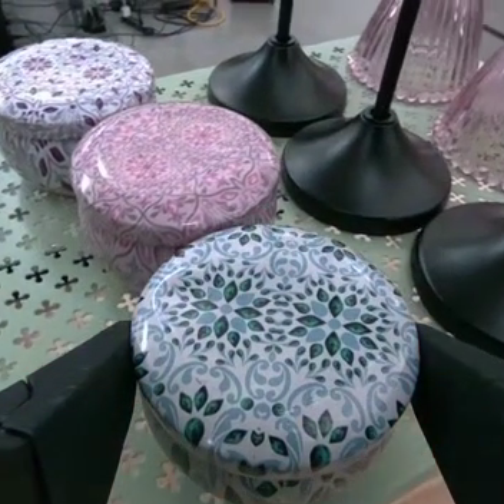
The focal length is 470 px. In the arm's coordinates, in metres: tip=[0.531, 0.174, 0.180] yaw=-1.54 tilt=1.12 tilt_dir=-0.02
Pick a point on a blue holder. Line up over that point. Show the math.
Blue holder: at (272, 360)
Spot straight below the gripper: (273, 342)
Error right in the image: about -0.002 m
Error up in the image: about -0.013 m
Image right, in the arm's axes = (cos(yaw), sin(yaw)) = (cos(-1.54), sin(-1.54)) = (0.031, -1.000)
Image up, in the arm's axes = (-sin(yaw), cos(yaw)) = (1.000, 0.031)
Move = error right * image right + error up * image up = -0.002 * (0.031, -1.000) + (-0.013) * (1.000, 0.031) = (-0.013, 0.002) m
Goal = tip + move = (0.531, 0.174) + (-0.013, 0.002) = (0.518, 0.176) m
Length of the move = sqrt((-0.013)^2 + 0.002^2) = 0.013 m
Lined up to begin with (within 0.02 m)? 0.013 < 0.02, so yes
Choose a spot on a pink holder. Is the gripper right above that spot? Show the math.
Pink holder: at (179, 172)
Spot straight below the gripper: (273, 342)
Error right in the image: about -0.025 m
Error up in the image: about 0.050 m
Image right, in the arm's axes = (cos(yaw), sin(yaw)) = (cos(-1.54), sin(-1.54)) = (0.031, -1.000)
Image up, in the arm's axes = (-sin(yaw), cos(yaw)) = (1.000, 0.031)
Move = error right * image right + error up * image up = -0.025 * (0.031, -1.000) + 0.050 * (1.000, 0.031) = (0.049, 0.027) m
Goal = tip + move = (0.531, 0.174) + (0.049, 0.027) = (0.580, 0.201) m
Length of the move = sqrt(0.049^2 + 0.027^2) = 0.056 m
Lined up (within 0.02 m)? 0.056 >= 0.02, so no
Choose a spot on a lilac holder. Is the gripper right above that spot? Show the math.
Lilac holder: at (66, 83)
Spot straight below the gripper: (273, 342)
Error right in the image: about -0.068 m
Error up in the image: about 0.092 m
Image right, in the arm's axes = (cos(yaw), sin(yaw)) = (cos(-1.54), sin(-1.54)) = (0.031, -1.000)
Image up, in the arm's axes = (-sin(yaw), cos(yaw)) = (1.000, 0.031)
Move = error right * image right + error up * image up = -0.068 * (0.031, -1.000) + 0.092 * (1.000, 0.031) = (0.090, 0.071) m
Goal = tip + move = (0.531, 0.174) + (0.090, 0.071) = (0.621, 0.245) m
Length of the move = sqrt(0.090^2 + 0.071^2) = 0.115 m
Lined up (within 0.02 m)? 0.115 >= 0.02, so no
